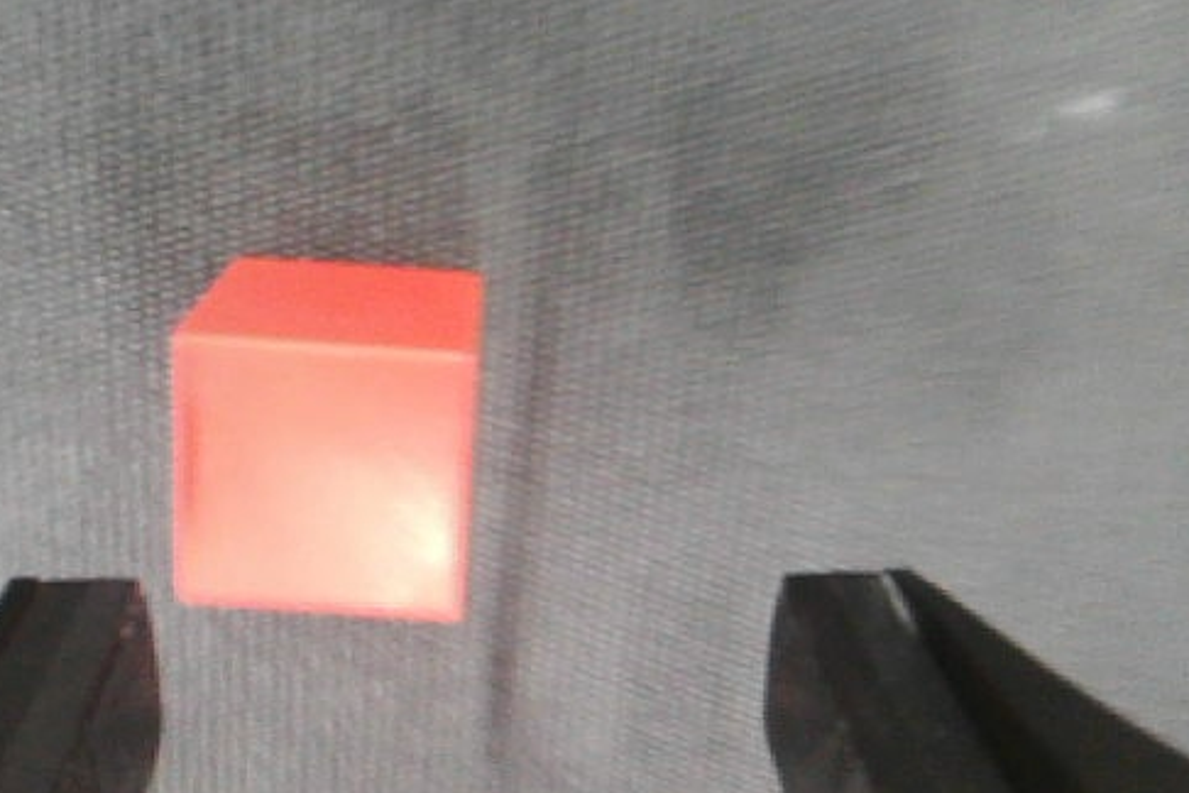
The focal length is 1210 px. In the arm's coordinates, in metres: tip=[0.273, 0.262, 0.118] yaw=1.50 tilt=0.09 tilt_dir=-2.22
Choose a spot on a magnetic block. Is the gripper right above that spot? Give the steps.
Magnetic block: at (324, 378)
Going straight down, the gripper lands at: (460, 563)
Offset right in the image ~ -0.016 m
Offset up in the image ~ 0.021 m
Image right, in the arm's axes = (cos(yaw), sin(yaw)) = (cos(1.50), sin(1.50)) = (0.071, 0.997)
Image up, in the arm's axes = (-sin(yaw), cos(yaw)) = (-0.997, 0.071)
Move = offset right * image right + offset up * image up = -0.016 * (0.071, 0.997) + 0.021 * (-0.997, 0.071) = (-0.022, -0.014) m
New position = tip + move = (0.273, 0.262) + (-0.022, -0.014) = (0.251, 0.248) m
Length of the move = sqrt((-0.022)**2 + (-0.014)**2) = 0.026 m
Lined up (within 0.02 m)? 0.026 >= 0.02, so no
